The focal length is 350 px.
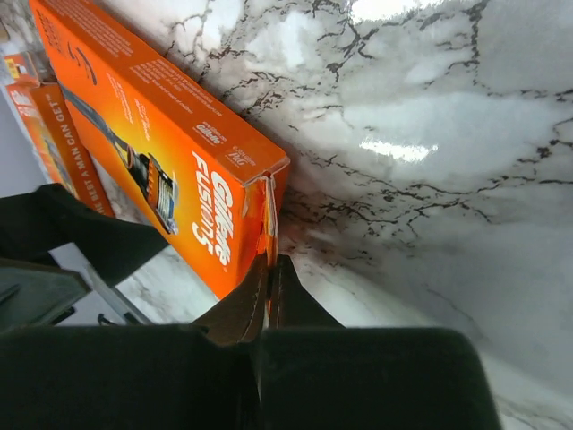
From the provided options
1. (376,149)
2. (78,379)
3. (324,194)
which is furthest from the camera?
(324,194)

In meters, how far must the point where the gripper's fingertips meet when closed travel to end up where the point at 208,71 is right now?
0.089

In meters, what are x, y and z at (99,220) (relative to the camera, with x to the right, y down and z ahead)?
(-0.149, 0.003, 0.275)

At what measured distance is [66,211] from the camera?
27.9 cm

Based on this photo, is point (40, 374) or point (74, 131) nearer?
point (40, 374)

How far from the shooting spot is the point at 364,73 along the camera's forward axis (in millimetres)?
102

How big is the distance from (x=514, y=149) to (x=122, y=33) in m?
0.178

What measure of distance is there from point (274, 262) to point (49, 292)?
130mm

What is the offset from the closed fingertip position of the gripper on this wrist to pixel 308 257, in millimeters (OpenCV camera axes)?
(15, -1, 12)

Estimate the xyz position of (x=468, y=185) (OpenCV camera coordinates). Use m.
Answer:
(0.049, -0.008, 0.095)

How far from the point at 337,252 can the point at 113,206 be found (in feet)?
0.974

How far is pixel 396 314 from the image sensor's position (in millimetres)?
137

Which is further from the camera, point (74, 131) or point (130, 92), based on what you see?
point (74, 131)

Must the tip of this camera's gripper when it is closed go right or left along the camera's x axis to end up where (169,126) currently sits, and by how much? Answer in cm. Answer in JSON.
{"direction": "left", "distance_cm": 4.1}

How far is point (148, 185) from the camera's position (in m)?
0.194

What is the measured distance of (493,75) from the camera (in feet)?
0.263

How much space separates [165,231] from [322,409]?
19.7 centimetres

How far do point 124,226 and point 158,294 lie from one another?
142 millimetres

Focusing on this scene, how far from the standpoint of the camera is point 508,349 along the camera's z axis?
0.108 m

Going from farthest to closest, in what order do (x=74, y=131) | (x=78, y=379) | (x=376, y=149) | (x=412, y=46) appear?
(x=74, y=131) > (x=376, y=149) > (x=412, y=46) > (x=78, y=379)

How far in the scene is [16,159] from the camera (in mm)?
581

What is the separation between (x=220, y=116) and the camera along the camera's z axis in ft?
0.456

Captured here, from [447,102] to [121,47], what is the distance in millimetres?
149

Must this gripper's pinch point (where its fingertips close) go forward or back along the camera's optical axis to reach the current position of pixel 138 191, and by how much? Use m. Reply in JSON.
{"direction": "forward", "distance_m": 0.064}

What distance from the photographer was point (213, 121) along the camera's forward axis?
0.137m

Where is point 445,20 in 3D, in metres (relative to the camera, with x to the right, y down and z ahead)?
(0.037, -0.046, 0.082)

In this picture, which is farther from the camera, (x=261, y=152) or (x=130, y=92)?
(x=130, y=92)
